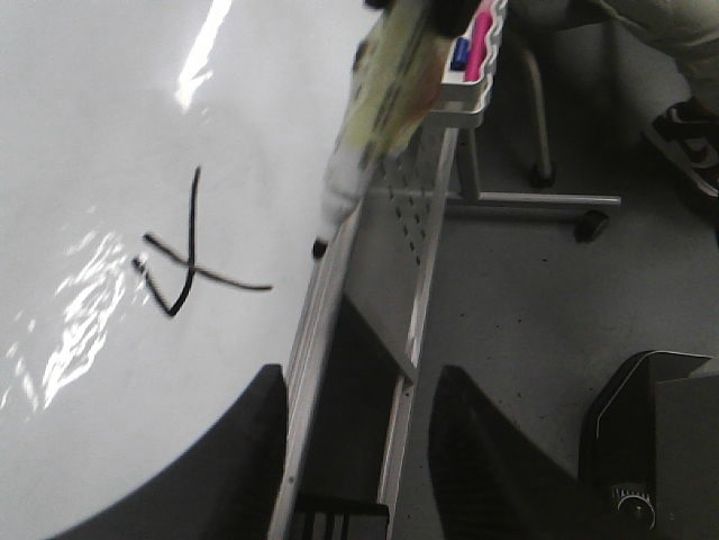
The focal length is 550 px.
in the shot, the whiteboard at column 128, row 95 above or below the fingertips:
above
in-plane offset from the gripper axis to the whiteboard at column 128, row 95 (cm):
10.9 left, 4.6 up
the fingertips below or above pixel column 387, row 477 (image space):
above
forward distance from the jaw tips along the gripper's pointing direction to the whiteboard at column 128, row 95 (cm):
18.2
